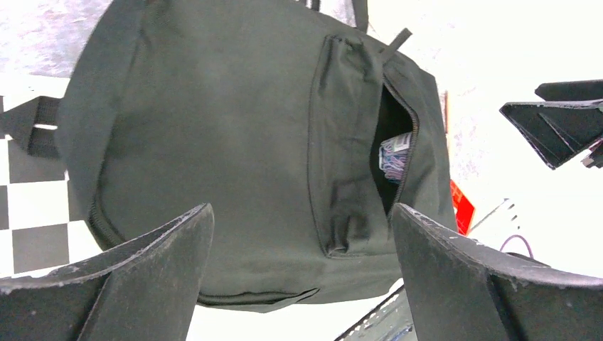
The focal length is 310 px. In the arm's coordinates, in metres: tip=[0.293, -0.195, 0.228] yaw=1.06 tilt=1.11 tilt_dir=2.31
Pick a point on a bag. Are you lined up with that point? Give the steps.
Bag: pixel (237, 99)
Going straight down, the gripper lands at: (226, 211)
Gap right in the picture: about 0.011 m
Gap up in the picture: about 0.098 m
Picture right, in the arm's axes = (cos(yaw), sin(yaw)) = (cos(1.06), sin(1.06)) = (0.489, 0.872)
Picture up, in the arm's axes = (-sin(yaw), cos(yaw)) = (-0.872, 0.489)
Move = gap right * picture right + gap up * picture up = 0.011 * (0.489, 0.872) + 0.098 * (-0.872, 0.489) = (-0.080, 0.058) m
New position = tip + move = (0.293, -0.195) + (-0.080, 0.058) = (0.213, -0.137) m
Distance to move = sqrt((-0.080)^2 + 0.058^2) = 0.099 m
Lined up (within 0.02 m)? 0.099 >= 0.02, so no
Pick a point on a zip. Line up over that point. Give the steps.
Zip: pixel (388, 85)
Going straight down, the gripper lands at: (226, 211)
Gap right in the picture: about 0.143 m
Gap up in the picture: about 0.121 m
Picture right, in the arm's axes = (cos(yaw), sin(yaw)) = (cos(1.06), sin(1.06)) = (0.489, 0.872)
Picture up, in the arm's axes = (-sin(yaw), cos(yaw)) = (-0.872, 0.489)
Move = gap right * picture right + gap up * picture up = 0.143 * (0.489, 0.872) + 0.121 * (-0.872, 0.489) = (-0.036, 0.184) m
New position = tip + move = (0.293, -0.195) + (-0.036, 0.184) = (0.257, -0.011) m
Distance to move = sqrt((-0.036)^2 + 0.184^2) = 0.187 m
Already lined up (within 0.02 m)? 0.187 >= 0.02, so no
